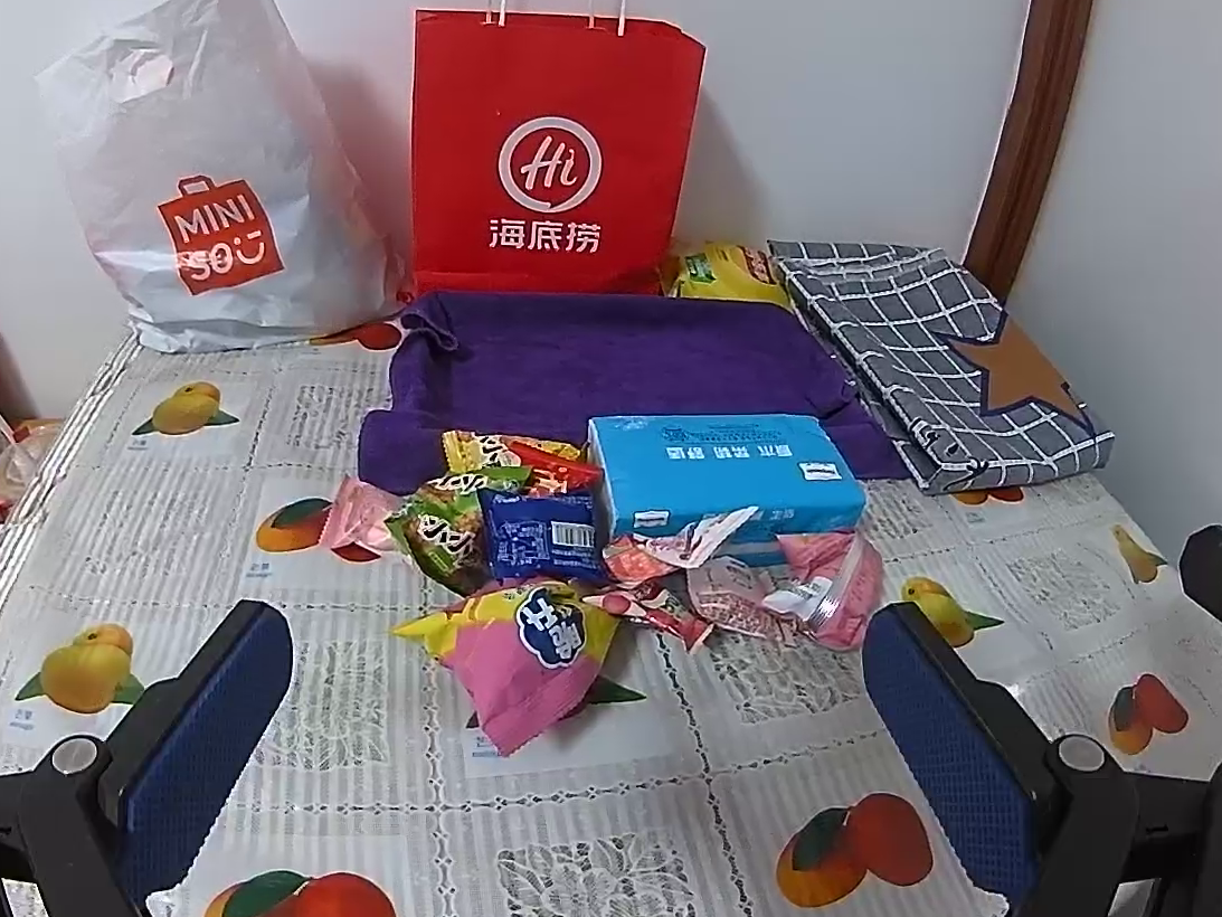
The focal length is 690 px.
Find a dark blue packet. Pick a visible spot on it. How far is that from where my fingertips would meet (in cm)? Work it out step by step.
Where the fingertips would meet: at (578, 590), depth ≈ 13.1 cm
Dark blue packet: at (532, 535), depth ≈ 33.2 cm
Ahead = object depth - fingertip depth = 33.2 - 13.1 = 20.1 cm
Right of the fingertips ≈ -2.3 cm
Down from the fingertips ≈ 2.5 cm
Total distance = sqrt(ahead^2 + right^2 + down^2) = sqrt(20.1^2 + (-2.3)^2 + 2.5^2) = 20.4 cm
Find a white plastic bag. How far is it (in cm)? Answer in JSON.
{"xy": [215, 191], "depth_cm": 45.5}
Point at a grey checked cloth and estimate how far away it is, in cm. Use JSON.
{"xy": [886, 308], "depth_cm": 65.5}
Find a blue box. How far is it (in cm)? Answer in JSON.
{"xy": [669, 470], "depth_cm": 37.9}
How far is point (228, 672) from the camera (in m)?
0.084
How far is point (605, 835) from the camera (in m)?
0.257
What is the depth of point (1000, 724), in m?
0.070
